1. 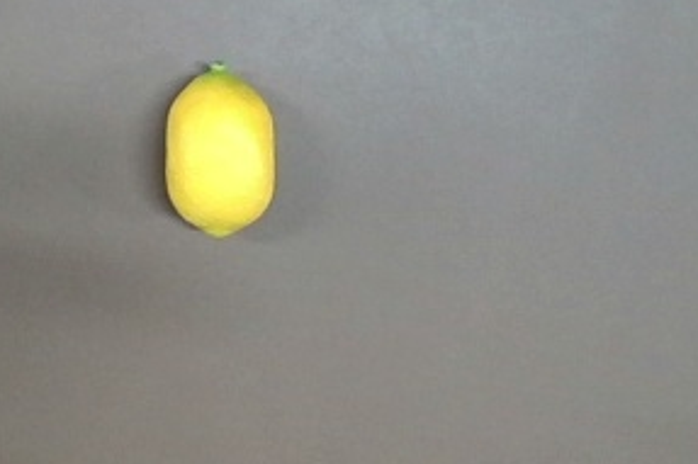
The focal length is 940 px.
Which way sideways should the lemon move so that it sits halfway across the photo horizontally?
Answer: right
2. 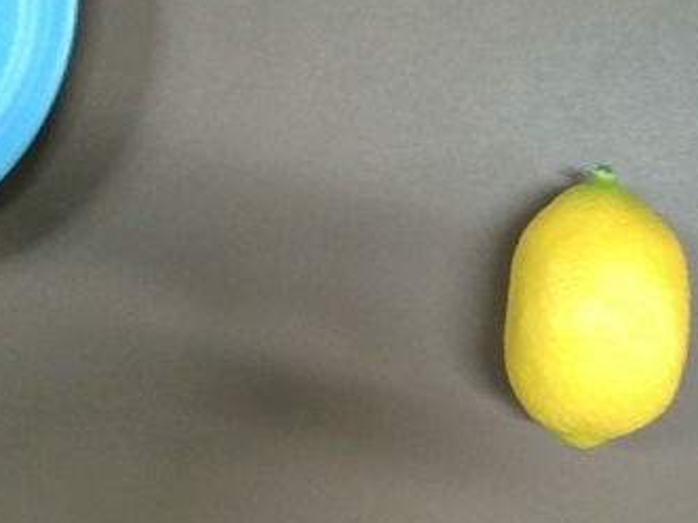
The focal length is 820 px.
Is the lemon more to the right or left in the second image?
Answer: right
